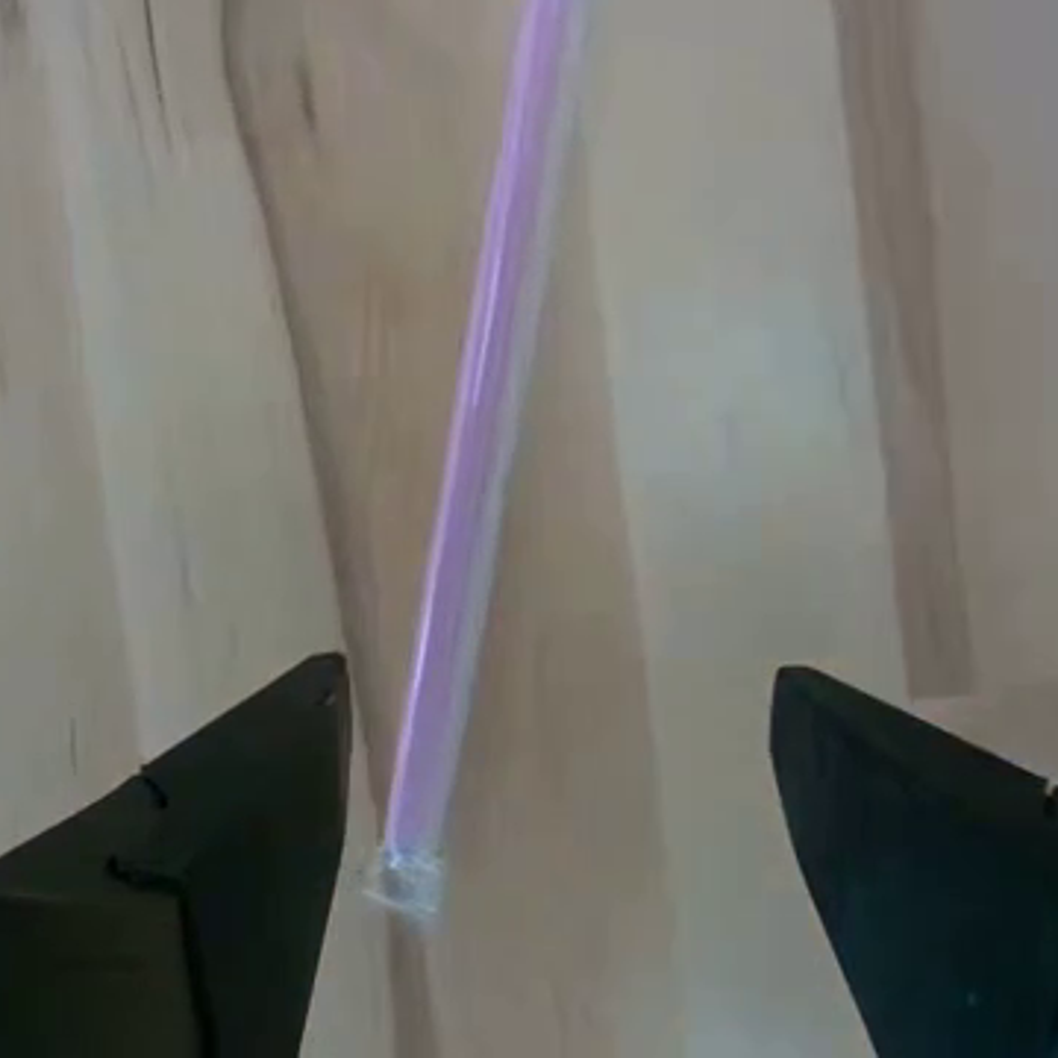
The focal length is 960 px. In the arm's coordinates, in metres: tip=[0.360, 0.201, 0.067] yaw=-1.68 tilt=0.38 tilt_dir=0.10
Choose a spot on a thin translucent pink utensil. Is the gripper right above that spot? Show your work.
Thin translucent pink utensil: at (527, 174)
Where the gripper would land: (574, 657)
Error right in the image: about -0.007 m
Error up in the image: about 0.081 m
Image right, in the arm's axes = (cos(yaw), sin(yaw)) = (cos(-1.68), sin(-1.68)) = (-0.109, -0.994)
Image up, in the arm's axes = (-sin(yaw), cos(yaw)) = (0.994, -0.109)
Move = error right * image right + error up * image up = -0.007 * (-0.109, -0.994) + 0.081 * (0.994, -0.109) = (0.081, -0.002) m
Target = tip + move = (0.360, 0.201) + (0.081, -0.002) = (0.441, 0.199) m
Distance to move = sqrt(0.081^2 + (-0.002)^2) = 0.081 m
Lined up (within 0.02 m)? 0.081 >= 0.02, so no
